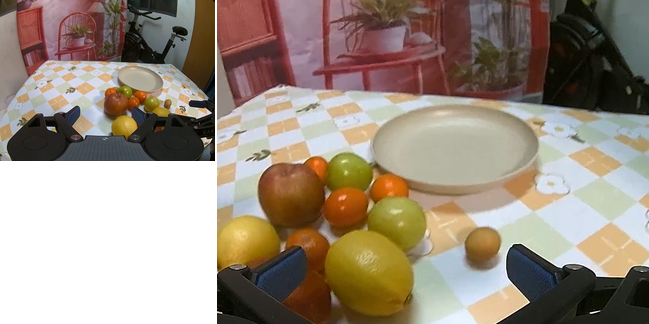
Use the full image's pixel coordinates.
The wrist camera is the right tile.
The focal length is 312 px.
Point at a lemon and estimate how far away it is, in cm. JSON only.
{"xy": [369, 273], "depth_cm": 18.2}
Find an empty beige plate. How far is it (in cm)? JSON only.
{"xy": [454, 150], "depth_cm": 37.7}
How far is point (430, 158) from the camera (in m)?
0.369
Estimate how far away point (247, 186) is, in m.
0.355
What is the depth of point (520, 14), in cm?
106.9
